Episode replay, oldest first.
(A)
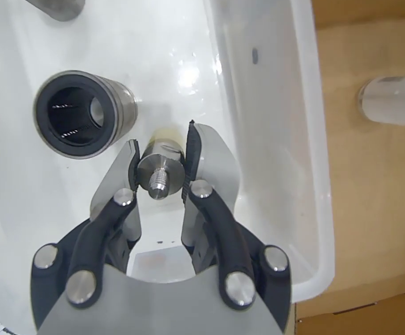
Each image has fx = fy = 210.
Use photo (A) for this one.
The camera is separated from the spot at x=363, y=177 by 22.3 cm.
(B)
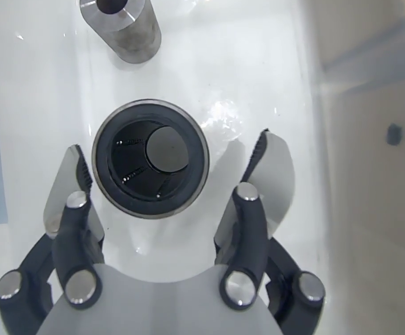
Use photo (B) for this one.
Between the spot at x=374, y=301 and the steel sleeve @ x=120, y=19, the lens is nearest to the steel sleeve @ x=120, y=19.
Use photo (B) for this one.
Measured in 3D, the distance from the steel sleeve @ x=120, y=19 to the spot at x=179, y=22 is 6.1 cm.
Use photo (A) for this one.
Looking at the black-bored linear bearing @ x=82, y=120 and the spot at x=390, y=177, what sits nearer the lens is the black-bored linear bearing @ x=82, y=120.
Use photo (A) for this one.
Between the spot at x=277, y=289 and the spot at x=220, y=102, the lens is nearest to the spot at x=277, y=289.
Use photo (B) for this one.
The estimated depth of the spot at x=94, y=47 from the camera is 14.1 cm.
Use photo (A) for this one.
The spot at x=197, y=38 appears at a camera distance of 16.5 cm.
